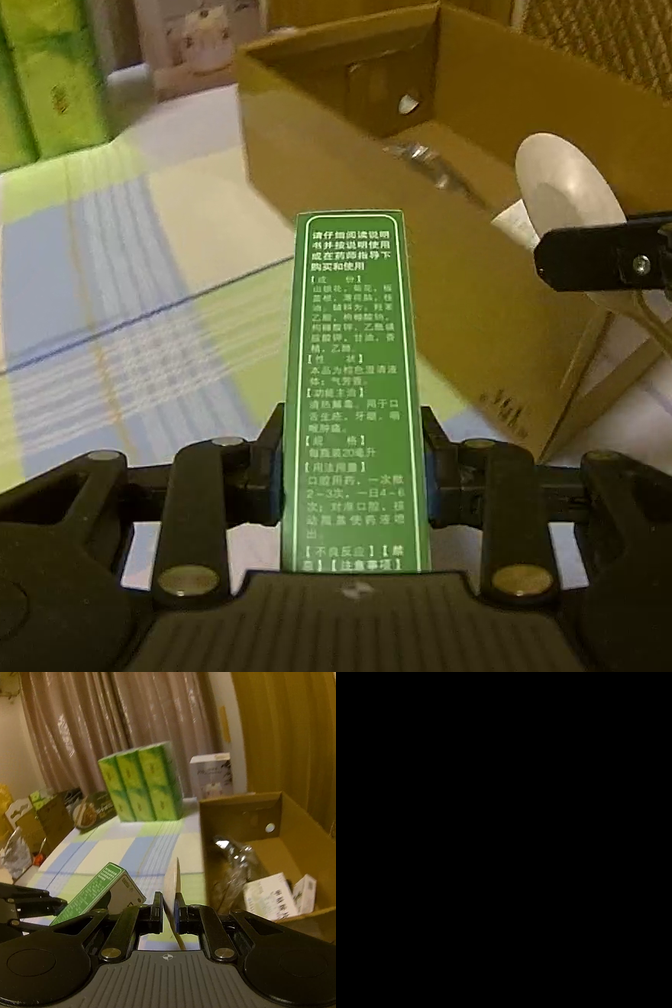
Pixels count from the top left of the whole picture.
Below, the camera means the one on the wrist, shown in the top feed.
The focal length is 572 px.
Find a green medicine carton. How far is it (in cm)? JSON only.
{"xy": [357, 358], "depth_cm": 12.9}
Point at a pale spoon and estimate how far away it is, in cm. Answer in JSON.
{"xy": [570, 198], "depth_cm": 16.1}
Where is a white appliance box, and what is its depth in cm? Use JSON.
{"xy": [200, 0], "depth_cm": 54.4}
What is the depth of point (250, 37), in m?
0.60
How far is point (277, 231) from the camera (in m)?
0.44
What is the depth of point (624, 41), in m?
0.74
